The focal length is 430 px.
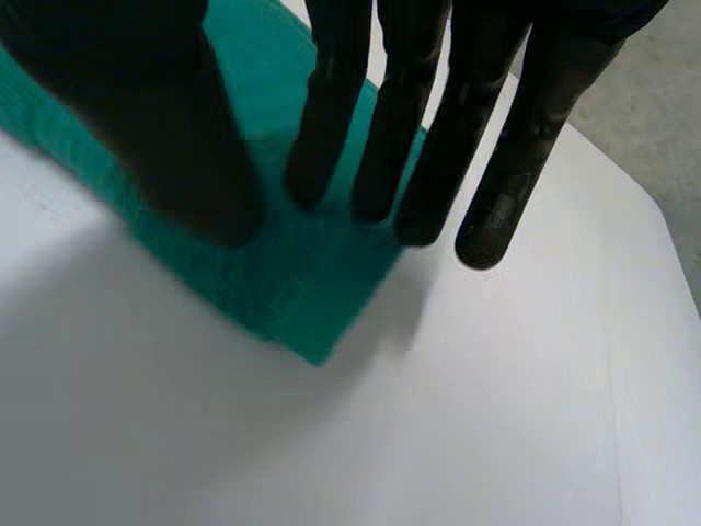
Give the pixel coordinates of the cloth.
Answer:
(297, 285)

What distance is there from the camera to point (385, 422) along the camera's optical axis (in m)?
0.146

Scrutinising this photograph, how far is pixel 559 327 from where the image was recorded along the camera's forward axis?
0.787 feet

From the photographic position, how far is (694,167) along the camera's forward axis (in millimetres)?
554

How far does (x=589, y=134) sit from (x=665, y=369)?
40.4 cm

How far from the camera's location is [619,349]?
0.871 feet

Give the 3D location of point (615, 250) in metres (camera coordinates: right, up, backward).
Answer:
(0.225, 0.008, -0.359)

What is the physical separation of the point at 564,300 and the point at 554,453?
0.103 metres

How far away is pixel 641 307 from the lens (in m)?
0.321

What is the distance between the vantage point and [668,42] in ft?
1.652

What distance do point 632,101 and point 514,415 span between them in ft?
1.769

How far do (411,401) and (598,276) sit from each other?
22.1 centimetres

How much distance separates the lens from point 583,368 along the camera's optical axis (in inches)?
9.09

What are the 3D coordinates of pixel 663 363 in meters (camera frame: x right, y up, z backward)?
(0.215, -0.071, -0.290)

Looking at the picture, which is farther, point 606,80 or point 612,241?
point 606,80

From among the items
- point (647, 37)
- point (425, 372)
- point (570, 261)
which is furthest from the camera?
point (647, 37)

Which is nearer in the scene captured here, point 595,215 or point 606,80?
point 595,215

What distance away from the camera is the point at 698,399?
11.54 inches
